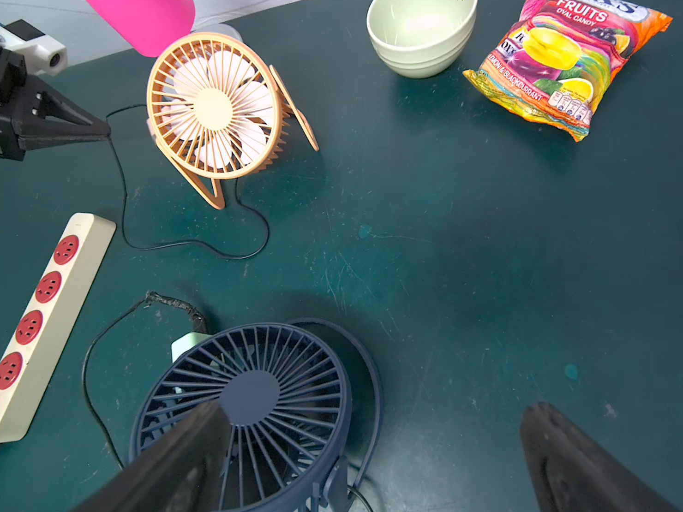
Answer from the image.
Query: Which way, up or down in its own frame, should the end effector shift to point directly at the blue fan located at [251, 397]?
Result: Go down.
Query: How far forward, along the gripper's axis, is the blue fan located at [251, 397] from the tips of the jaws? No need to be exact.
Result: 0.08 meters.
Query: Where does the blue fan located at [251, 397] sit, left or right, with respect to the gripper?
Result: Looks like left.
